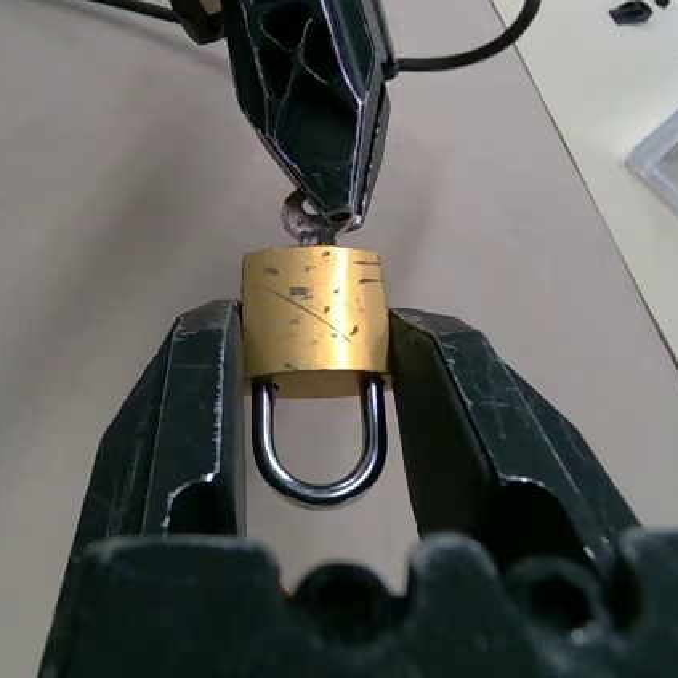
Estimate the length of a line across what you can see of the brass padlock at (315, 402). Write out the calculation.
Real size ≈ 3.9 cm
Edge pixels: (315, 246), (315, 507)
Size in the image = 507 - 246 = 261 px
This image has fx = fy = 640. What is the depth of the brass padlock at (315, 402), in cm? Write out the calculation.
Distance = focal length * real size / size in the image = 640 * 3.9 / 261 = 9.6 cm
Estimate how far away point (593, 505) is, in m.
0.059
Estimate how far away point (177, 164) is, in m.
0.247
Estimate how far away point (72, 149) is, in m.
0.234
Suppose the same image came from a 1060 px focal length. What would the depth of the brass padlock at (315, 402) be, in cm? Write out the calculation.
Distance = focal length * real size / size in the image = 1060 * 3.9 / 261 = 15.8 cm
